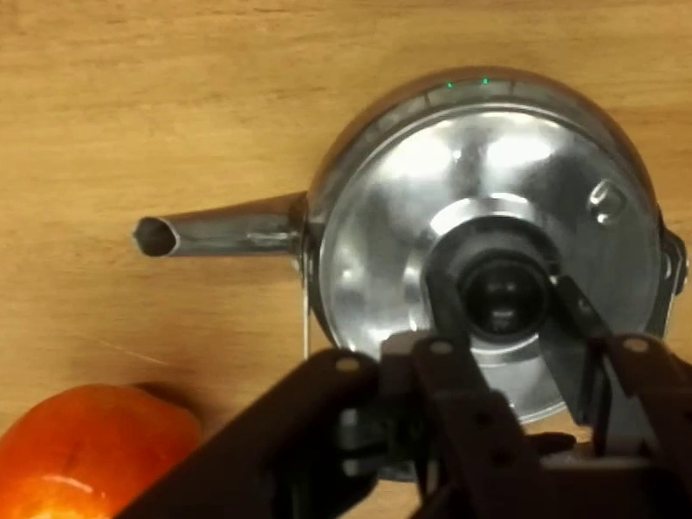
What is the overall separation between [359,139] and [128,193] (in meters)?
0.12

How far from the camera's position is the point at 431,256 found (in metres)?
0.17

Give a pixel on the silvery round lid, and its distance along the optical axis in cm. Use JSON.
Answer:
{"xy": [392, 168], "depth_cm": 16.8}

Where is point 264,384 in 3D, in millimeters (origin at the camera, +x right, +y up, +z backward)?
(-34, -54, -280)

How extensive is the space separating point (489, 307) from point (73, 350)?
19.6 cm

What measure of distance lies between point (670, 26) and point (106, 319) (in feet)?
0.82

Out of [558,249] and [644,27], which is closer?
[558,249]

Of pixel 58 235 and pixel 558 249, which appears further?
pixel 58 235

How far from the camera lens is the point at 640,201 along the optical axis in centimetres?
16.6

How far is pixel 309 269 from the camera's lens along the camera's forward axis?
185 millimetres

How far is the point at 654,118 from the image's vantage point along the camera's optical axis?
234mm

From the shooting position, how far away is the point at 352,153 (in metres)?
0.17

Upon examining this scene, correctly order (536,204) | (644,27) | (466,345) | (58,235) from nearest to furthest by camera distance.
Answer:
1. (466,345)
2. (536,204)
3. (644,27)
4. (58,235)

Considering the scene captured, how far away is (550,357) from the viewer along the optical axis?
0.17m

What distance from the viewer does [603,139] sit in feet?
0.54

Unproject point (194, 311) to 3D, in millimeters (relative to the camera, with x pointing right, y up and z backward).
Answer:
(-63, -22, -272)

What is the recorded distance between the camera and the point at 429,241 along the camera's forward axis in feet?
0.56

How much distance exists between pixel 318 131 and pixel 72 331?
135mm
